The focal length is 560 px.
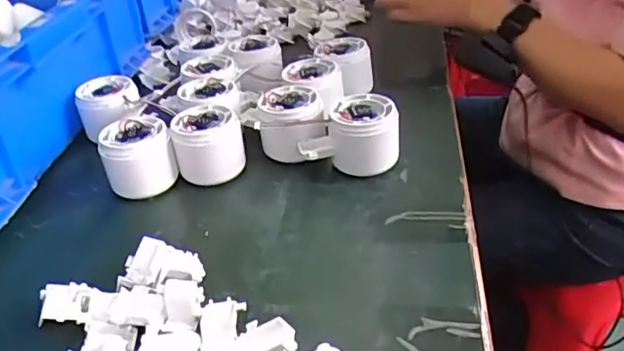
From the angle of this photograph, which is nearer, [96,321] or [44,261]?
[96,321]

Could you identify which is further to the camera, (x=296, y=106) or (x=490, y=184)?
(x=490, y=184)

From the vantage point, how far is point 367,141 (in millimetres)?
448

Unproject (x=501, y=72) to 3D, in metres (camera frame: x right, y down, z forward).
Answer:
(0.212, -0.115, 0.626)

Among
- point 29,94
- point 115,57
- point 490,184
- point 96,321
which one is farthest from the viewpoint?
point 490,184

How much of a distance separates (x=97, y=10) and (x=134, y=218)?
0.861ft

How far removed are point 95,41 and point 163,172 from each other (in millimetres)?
210

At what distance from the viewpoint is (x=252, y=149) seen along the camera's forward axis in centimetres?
49.5

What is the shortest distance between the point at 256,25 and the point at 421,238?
453 mm

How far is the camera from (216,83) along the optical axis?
52.6 centimetres

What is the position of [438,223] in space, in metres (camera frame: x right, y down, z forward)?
(0.093, 0.036, 0.412)

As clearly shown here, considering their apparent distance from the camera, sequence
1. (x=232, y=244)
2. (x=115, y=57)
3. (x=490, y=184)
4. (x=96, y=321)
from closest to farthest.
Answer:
(x=96, y=321)
(x=232, y=244)
(x=115, y=57)
(x=490, y=184)

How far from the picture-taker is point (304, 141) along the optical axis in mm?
477

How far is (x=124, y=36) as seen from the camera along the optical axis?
25.76 inches

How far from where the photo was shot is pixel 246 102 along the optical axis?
1.837ft

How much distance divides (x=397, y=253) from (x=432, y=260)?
2.5 cm

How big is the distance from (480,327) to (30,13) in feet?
1.929

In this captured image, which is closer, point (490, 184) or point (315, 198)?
point (315, 198)

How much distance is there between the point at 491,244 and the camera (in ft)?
2.247

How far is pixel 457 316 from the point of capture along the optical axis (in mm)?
339

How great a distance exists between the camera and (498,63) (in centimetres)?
60.1

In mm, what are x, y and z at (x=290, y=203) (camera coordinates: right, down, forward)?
(-17, 22, 443)

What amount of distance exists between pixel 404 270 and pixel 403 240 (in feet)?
0.103
